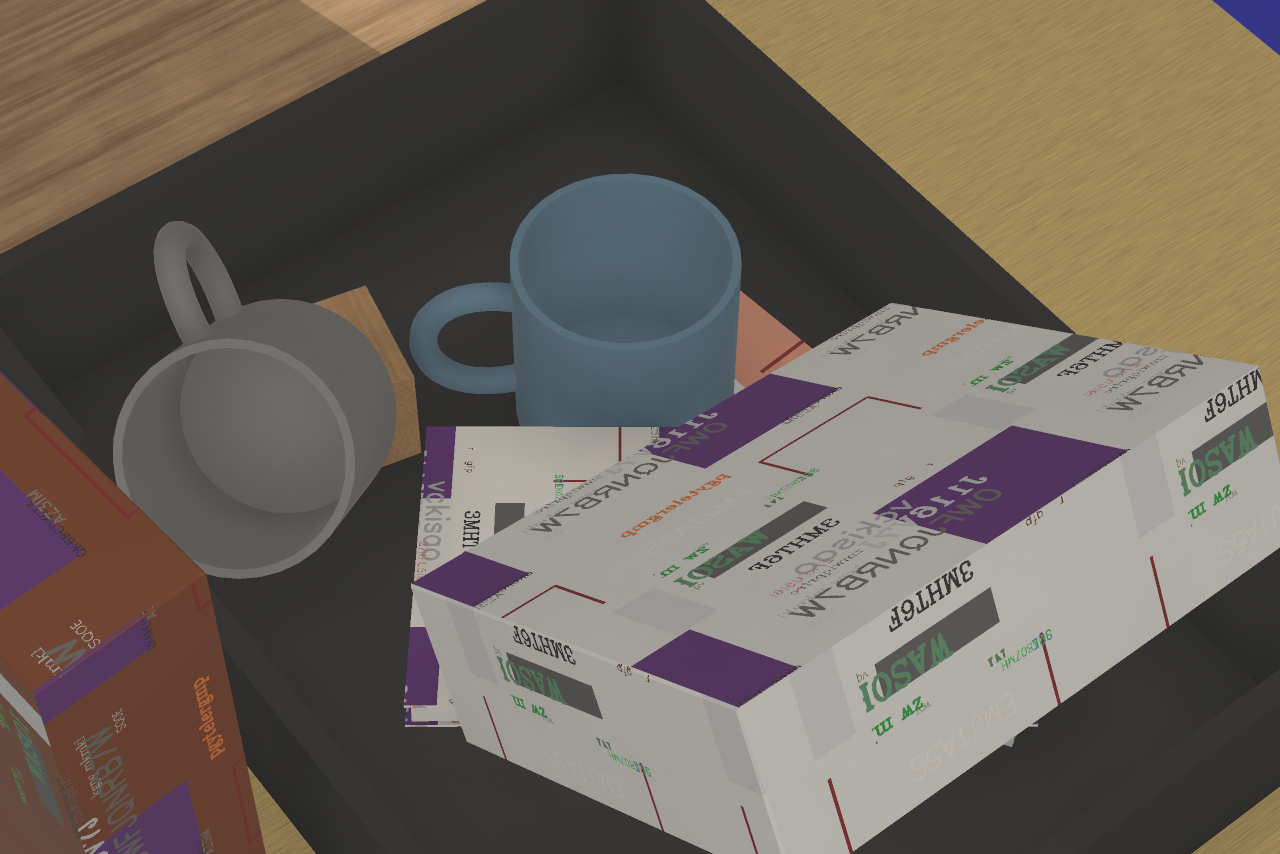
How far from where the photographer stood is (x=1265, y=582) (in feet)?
2.911

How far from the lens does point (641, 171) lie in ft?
3.490

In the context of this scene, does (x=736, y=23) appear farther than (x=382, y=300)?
Yes

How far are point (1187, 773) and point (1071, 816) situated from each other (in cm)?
7.8

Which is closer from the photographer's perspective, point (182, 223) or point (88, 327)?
point (182, 223)

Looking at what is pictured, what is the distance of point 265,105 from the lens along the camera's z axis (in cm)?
191.5

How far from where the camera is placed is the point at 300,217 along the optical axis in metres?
1.019

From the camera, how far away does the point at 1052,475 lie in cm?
75.0

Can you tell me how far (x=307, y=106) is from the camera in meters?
0.984

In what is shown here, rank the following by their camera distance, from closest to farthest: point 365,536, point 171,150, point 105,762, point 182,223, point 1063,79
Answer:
point 105,762 < point 182,223 < point 365,536 < point 1063,79 < point 171,150

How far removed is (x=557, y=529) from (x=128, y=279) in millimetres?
246

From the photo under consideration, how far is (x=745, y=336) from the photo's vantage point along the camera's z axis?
3.322 feet

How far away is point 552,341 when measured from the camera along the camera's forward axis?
916 mm

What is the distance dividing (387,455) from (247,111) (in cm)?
98.7

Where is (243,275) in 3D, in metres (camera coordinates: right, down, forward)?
(-0.150, -0.057, 1.020)

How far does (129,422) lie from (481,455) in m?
0.128

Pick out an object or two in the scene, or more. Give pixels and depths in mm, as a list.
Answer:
- mug (607, 290): 999 mm

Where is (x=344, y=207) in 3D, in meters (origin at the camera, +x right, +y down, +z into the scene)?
(-0.113, -0.084, 1.032)
